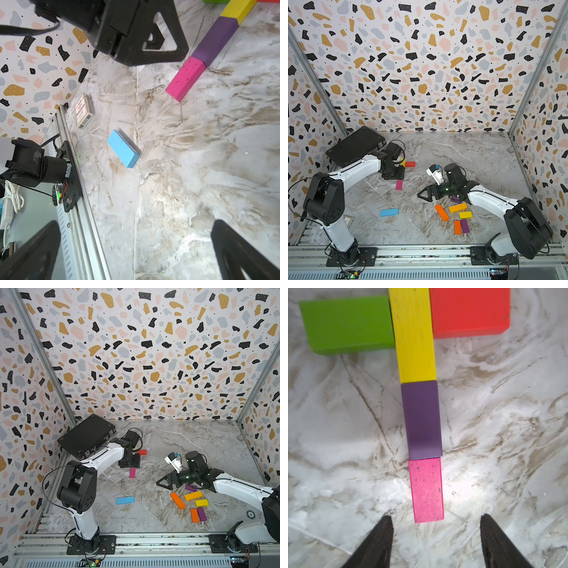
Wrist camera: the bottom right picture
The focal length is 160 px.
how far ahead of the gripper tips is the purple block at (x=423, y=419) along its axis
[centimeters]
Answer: Looks like 6.0cm.
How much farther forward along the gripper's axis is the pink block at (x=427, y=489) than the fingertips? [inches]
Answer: Something like 1.8in.
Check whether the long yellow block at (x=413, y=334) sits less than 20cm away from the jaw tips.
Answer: yes
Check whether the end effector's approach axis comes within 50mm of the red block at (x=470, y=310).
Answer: no
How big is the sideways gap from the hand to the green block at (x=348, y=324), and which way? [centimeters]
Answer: 6.4cm left, more or less.
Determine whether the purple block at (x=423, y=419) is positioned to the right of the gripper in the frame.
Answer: no
